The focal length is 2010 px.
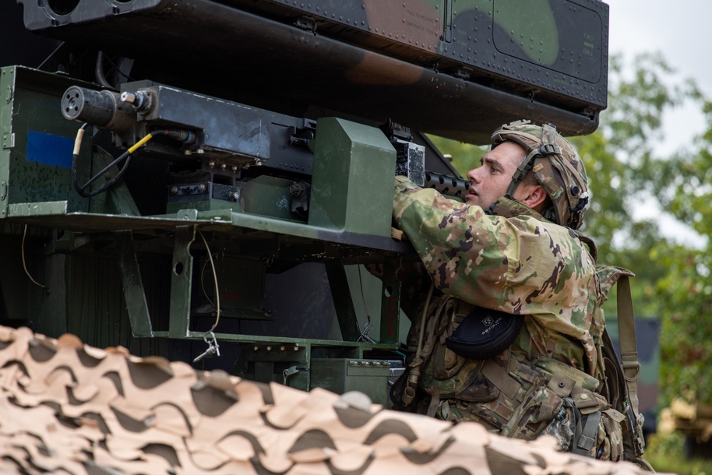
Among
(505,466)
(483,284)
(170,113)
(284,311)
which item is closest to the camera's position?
(505,466)

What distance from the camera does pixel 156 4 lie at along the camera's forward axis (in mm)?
6991

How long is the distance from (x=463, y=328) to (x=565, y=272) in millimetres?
512

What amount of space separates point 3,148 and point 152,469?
2300 millimetres

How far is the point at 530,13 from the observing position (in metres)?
10.4

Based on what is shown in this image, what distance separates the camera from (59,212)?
22.4ft

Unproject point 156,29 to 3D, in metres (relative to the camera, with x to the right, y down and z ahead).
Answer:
(-0.74, -0.77, 7.45)

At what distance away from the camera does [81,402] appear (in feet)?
19.7

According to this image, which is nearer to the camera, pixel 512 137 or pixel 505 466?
pixel 505 466

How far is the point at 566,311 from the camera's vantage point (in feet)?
29.8

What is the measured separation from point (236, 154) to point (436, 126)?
3884 millimetres

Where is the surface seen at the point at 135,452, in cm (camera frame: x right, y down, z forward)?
(-62, 60, 567)

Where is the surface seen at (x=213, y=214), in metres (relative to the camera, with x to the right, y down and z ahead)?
(-0.49, -0.08, 6.89)

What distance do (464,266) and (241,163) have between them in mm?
1192

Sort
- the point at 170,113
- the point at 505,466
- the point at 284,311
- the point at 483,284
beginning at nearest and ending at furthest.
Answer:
the point at 505,466
the point at 170,113
the point at 483,284
the point at 284,311

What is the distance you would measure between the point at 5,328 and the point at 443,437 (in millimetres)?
1608

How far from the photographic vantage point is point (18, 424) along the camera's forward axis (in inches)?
222

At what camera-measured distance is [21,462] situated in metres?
5.14

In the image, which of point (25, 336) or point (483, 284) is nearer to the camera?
point (25, 336)

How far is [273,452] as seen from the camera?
575 cm

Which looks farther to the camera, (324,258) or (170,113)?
(324,258)

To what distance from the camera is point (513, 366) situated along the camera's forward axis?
899cm

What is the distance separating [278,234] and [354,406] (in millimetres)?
1707
